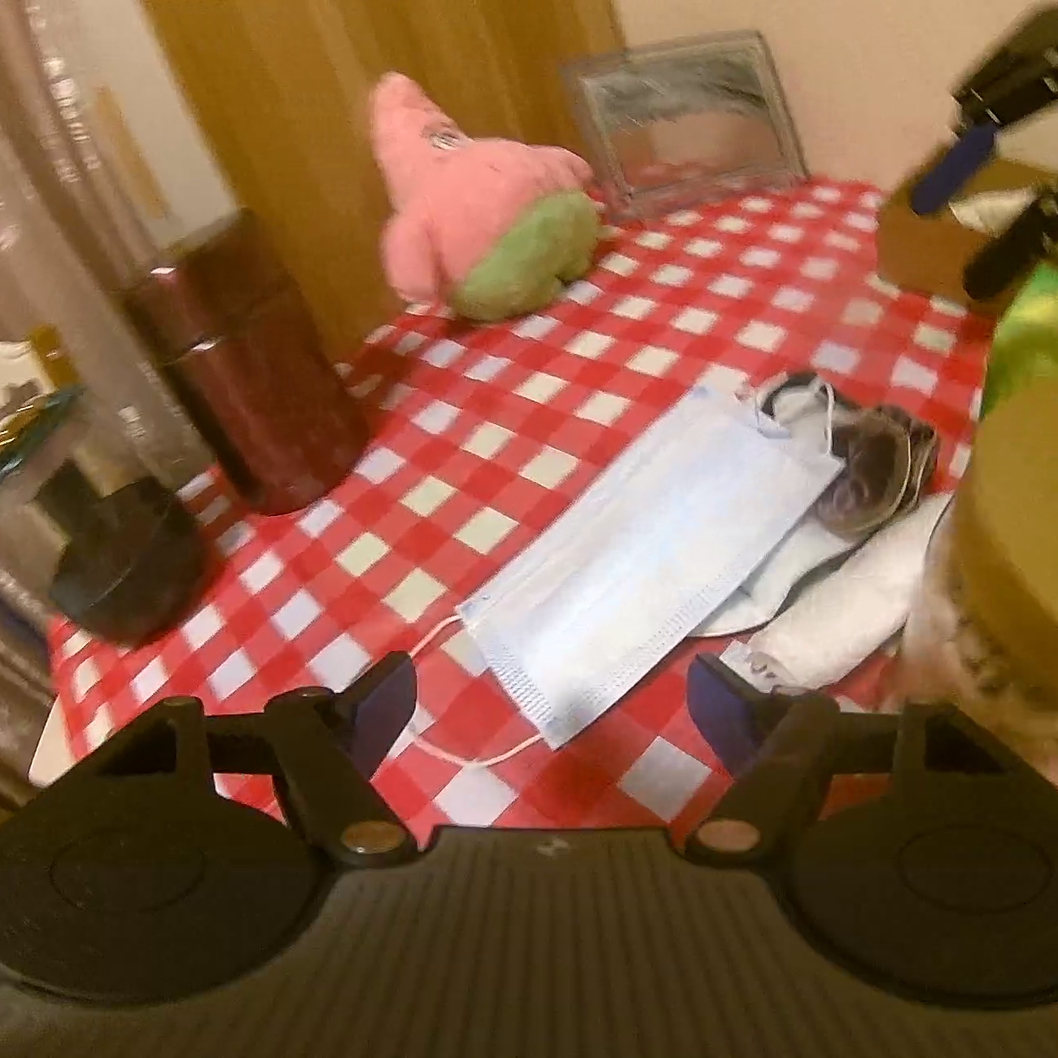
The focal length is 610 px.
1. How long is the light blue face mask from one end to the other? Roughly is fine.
About 16 cm
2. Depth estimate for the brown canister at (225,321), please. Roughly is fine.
About 31 cm
